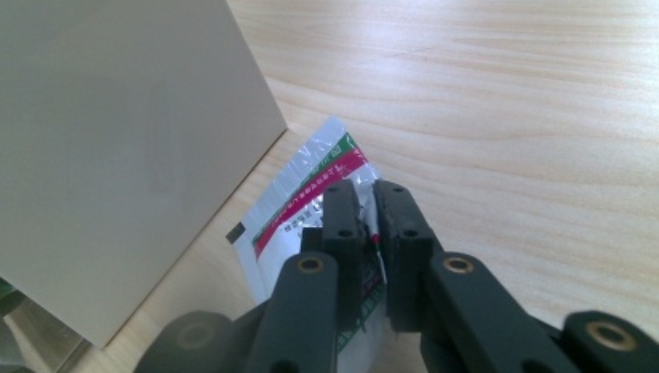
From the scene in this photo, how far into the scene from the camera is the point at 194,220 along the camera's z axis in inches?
5.93

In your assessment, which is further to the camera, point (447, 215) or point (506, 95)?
point (506, 95)

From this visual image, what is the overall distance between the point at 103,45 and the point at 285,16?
0.568 ft

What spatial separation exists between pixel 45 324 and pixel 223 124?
10.6cm

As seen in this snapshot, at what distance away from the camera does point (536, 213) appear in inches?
4.82

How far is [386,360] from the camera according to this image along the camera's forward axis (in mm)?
93

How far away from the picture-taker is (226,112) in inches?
5.77

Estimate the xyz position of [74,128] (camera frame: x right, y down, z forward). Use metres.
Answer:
(-0.076, -0.017, 0.103)

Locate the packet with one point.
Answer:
[314, 181]

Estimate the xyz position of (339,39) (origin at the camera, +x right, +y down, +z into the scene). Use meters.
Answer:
(0.007, -0.091, 0.216)

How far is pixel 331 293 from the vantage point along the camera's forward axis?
6.1cm

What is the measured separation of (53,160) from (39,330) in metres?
0.079

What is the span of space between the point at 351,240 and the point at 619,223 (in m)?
0.099

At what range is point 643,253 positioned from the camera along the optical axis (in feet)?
0.348

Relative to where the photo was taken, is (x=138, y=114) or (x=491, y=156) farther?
(x=491, y=156)

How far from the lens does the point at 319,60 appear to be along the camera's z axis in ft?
0.688

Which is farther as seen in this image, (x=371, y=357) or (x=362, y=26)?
(x=362, y=26)

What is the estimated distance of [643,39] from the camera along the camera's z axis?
0.154 metres
